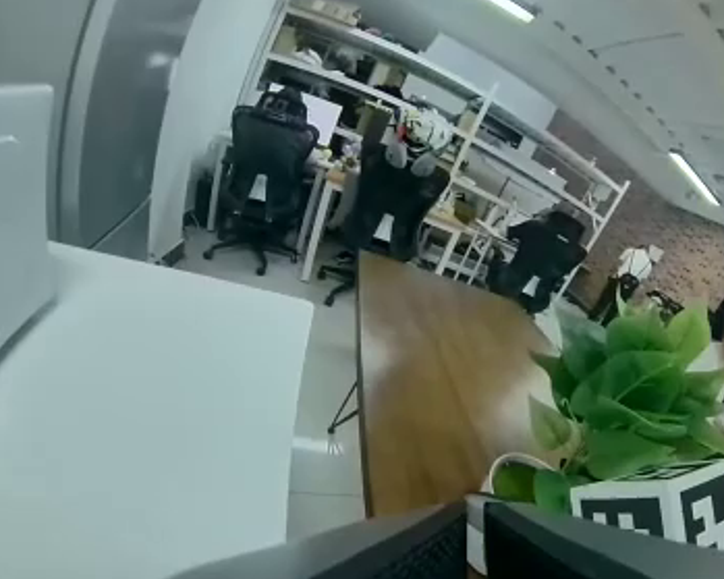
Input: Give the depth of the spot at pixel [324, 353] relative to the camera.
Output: 166 cm
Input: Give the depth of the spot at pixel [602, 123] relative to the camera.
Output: 291 cm
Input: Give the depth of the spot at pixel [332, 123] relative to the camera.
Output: 243 cm
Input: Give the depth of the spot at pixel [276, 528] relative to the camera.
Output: 22 cm
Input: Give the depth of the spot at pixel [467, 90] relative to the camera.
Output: 259 cm
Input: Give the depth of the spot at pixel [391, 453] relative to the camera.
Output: 34 cm
